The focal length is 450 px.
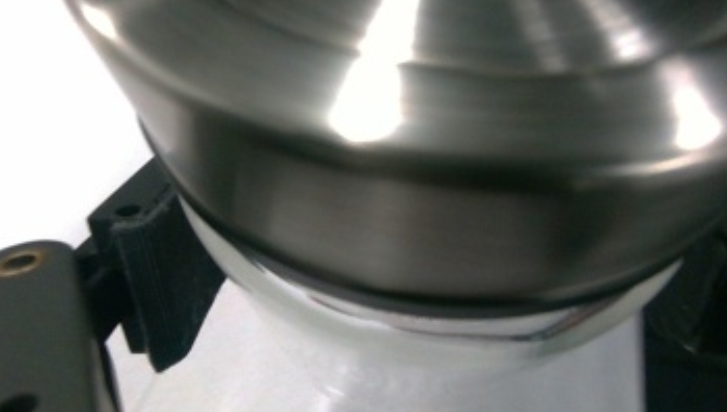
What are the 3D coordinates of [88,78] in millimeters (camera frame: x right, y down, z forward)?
(-166, -78, 277)

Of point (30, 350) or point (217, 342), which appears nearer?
point (30, 350)

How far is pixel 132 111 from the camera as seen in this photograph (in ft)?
0.864

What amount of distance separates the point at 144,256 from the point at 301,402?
134 mm

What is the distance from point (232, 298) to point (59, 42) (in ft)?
0.709

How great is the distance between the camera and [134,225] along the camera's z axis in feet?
0.232

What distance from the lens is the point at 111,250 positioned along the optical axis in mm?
73

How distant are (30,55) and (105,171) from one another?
0.114 m

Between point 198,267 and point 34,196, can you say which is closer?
point 198,267

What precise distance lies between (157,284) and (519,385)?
0.167 metres

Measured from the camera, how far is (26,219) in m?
0.226

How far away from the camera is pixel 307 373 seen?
19.2 centimetres

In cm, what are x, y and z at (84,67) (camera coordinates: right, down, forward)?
(-17.1, -8.5, 28.1)

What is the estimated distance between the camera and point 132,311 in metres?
0.078

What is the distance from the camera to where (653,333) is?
0.676ft

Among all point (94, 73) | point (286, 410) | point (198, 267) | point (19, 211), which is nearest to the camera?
point (198, 267)

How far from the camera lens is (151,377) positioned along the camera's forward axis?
190 millimetres

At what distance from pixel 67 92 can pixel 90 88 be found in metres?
0.013

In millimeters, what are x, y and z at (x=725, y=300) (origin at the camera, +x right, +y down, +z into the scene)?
(56, 15, 67)

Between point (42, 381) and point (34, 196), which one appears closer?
point (42, 381)

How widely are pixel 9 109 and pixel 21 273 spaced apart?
0.259 m

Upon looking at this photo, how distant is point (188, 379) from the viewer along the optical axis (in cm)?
18.9

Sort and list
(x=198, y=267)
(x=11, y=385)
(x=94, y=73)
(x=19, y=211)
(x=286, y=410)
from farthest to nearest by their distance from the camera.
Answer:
(x=94, y=73) → (x=19, y=211) → (x=286, y=410) → (x=198, y=267) → (x=11, y=385)
